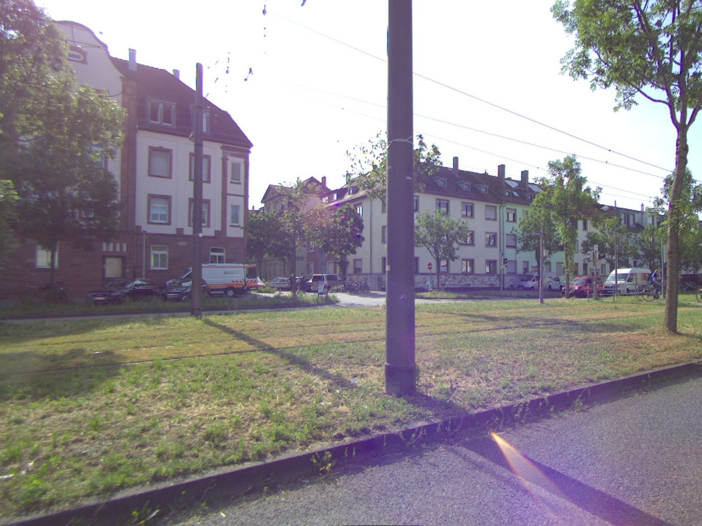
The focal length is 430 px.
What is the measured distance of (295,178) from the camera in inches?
1130

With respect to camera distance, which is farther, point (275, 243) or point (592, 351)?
point (275, 243)

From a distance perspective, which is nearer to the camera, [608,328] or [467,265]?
[608,328]

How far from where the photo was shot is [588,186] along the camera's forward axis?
25.6 meters

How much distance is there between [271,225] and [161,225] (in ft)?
30.0

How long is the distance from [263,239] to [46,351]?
59.8 metres

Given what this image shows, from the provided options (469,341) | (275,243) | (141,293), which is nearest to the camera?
(469,341)

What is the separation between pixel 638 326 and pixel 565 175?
18467 mm

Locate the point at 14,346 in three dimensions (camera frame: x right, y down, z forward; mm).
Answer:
(-6171, 1475, 8408)

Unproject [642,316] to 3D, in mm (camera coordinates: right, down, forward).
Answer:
(9160, 1615, 12929)

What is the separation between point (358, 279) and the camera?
5006 cm

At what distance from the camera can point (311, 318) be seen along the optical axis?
12.8 metres

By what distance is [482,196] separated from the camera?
49.6 m

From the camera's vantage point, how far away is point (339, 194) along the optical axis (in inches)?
2224

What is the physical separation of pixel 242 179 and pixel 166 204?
6158 millimetres

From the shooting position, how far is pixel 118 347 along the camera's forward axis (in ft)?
27.0

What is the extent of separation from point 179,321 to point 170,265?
73.4ft

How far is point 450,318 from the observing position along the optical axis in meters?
12.6

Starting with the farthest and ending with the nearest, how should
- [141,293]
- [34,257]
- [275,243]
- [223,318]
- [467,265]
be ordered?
[275,243] > [467,265] > [34,257] > [141,293] > [223,318]

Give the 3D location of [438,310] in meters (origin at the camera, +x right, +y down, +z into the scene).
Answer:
(3.16, 1.64, 15.33)

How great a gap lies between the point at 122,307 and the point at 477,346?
18300 mm

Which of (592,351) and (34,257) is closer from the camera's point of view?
(592,351)

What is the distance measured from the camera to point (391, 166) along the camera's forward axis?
4681 mm
